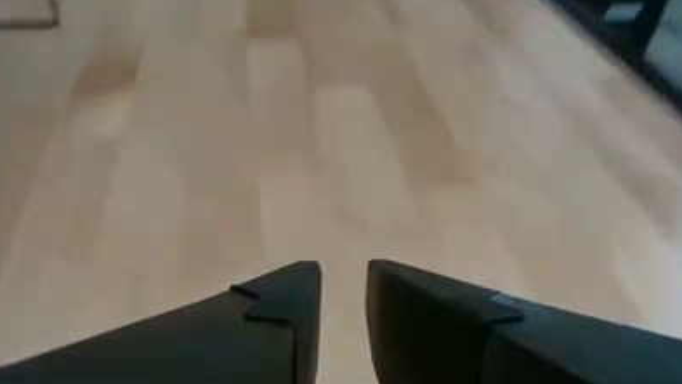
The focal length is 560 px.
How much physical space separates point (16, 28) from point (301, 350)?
0.571 metres

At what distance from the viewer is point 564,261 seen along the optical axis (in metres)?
0.326

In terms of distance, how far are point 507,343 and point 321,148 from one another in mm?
337

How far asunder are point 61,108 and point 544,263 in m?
0.352

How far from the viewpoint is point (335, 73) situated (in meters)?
0.483

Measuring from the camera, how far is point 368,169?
38.0 cm

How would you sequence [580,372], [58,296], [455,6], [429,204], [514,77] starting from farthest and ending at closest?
[455,6], [514,77], [429,204], [58,296], [580,372]

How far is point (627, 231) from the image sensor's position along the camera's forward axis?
13.83 inches

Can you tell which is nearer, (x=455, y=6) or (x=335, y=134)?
(x=335, y=134)

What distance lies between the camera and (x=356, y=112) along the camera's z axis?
0.436 meters

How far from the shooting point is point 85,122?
398 mm

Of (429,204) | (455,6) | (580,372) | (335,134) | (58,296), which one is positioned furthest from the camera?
(455,6)

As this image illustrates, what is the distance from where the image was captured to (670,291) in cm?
31.5

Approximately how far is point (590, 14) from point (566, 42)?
85mm

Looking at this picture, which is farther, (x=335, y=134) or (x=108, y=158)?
(x=335, y=134)

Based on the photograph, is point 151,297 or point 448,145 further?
point 448,145

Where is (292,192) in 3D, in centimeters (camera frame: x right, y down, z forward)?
(-3.1, 0.0, 35.5)

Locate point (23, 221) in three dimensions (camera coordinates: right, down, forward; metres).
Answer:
(-0.186, 0.017, 0.313)

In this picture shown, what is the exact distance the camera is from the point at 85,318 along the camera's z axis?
0.868 feet

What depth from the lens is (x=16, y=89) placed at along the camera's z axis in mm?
428

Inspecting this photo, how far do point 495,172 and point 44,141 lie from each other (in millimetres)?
312

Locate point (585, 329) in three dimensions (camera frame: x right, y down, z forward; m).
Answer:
(0.027, 0.015, 0.065)

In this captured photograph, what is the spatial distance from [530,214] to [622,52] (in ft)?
0.944
